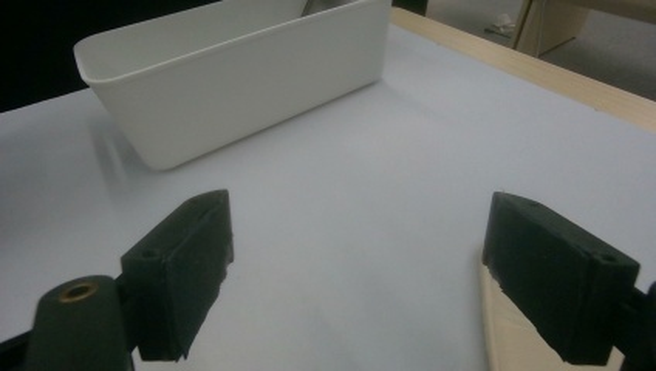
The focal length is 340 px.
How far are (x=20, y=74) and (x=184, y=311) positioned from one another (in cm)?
55.3

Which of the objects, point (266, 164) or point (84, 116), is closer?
point (266, 164)

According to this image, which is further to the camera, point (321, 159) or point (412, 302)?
point (321, 159)

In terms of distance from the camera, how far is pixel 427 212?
0.250 m

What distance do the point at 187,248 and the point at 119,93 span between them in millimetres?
218

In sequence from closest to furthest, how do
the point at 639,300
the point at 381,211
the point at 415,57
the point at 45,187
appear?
the point at 639,300 < the point at 381,211 < the point at 45,187 < the point at 415,57

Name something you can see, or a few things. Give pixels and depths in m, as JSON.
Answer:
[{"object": "white bin", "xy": [232, 85], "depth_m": 0.276}]

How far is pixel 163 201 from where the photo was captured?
27.3cm

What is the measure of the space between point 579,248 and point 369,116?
11.11 inches

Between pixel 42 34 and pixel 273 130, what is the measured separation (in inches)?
14.34

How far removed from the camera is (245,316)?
0.204m

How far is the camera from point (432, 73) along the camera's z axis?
15.24 inches

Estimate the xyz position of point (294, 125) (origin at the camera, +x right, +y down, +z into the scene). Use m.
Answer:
(-0.031, -0.060, 0.332)

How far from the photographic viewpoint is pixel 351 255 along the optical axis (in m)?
0.228

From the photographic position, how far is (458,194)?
0.260 metres

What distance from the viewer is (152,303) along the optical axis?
65mm

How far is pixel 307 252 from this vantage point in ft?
0.763

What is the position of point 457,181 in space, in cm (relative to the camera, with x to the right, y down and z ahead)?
(10.5, -0.4, 26.9)
